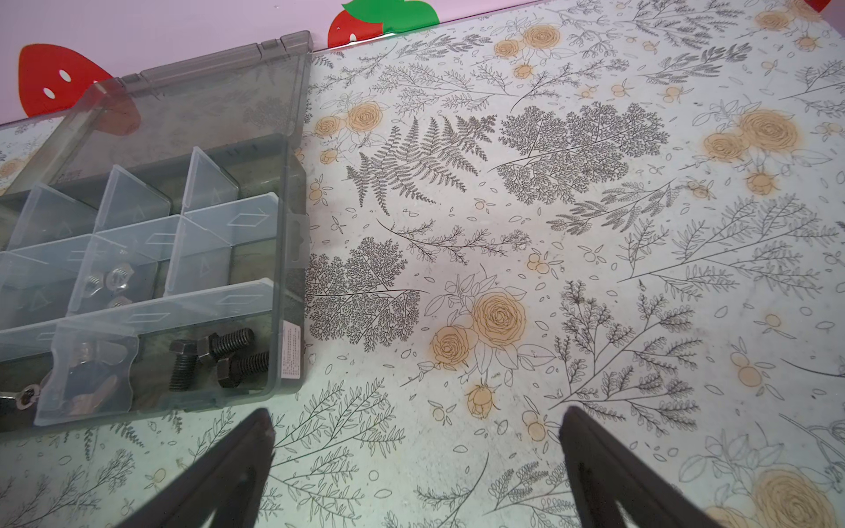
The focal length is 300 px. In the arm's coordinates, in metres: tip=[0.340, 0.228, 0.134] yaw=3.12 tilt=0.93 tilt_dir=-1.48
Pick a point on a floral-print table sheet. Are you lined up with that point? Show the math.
Floral-print table sheet: pixel (576, 196)
Going straight down, the gripper lands at: (441, 417)
Error right in the image: about 0.122 m
Error up in the image: about 0.155 m
Image right, in the arm's axes = (cos(yaw), sin(yaw)) = (cos(3.12), sin(3.12)) = (-1.000, 0.022)
Image up, in the arm's axes = (-sin(yaw), cos(yaw)) = (-0.022, -1.000)
Move = error right * image right + error up * image up = 0.122 * (-1.000, 0.022) + 0.155 * (-0.022, -1.000) = (-0.125, -0.152) m
Target = tip + move = (0.340, 0.228) + (-0.125, -0.152) = (0.215, 0.076) m
Distance to move = sqrt((-0.125)^2 + (-0.152)^2) = 0.197 m
Lined up (within 0.02 m)? 0.197 >= 0.02, so no
